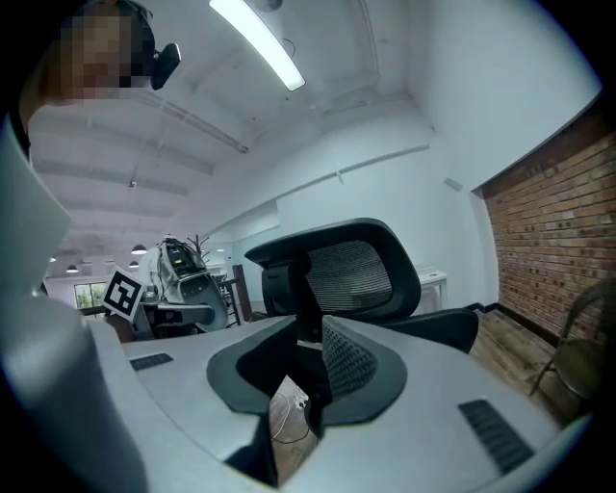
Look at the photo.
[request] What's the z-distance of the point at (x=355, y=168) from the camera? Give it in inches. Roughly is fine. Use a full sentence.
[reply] The estimated depth of the point at (x=355, y=168) from the camera is 68in.
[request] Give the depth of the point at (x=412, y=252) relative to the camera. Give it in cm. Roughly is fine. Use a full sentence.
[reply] The distance from the camera to the point at (x=412, y=252) is 149cm.
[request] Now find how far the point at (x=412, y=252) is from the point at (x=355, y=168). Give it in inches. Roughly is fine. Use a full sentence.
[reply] distance from the point at (x=355, y=168) to the point at (x=412, y=252) is roughly 50in
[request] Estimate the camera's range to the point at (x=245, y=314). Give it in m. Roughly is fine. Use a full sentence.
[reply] Relative to the camera, the point at (x=245, y=314) sits at a depth of 2.56m.
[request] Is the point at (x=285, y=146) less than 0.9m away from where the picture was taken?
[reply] no
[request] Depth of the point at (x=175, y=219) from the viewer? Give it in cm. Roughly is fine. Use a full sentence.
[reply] The estimated depth of the point at (x=175, y=219) from the camera is 379cm.
